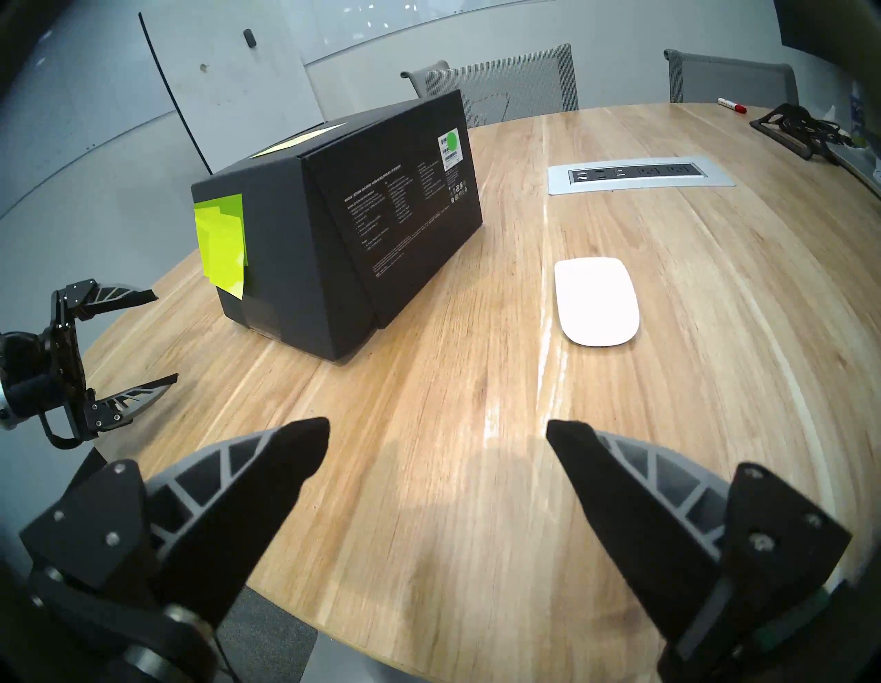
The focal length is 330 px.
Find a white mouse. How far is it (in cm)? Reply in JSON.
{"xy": [597, 309], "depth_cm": 24.4}
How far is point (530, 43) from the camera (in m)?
1.977
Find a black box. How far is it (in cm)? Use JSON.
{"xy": [356, 212], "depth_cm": 25.1}
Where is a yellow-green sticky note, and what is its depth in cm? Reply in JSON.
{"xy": [218, 217], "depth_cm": 30.0}
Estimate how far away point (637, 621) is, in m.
0.113
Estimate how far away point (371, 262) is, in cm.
27.7
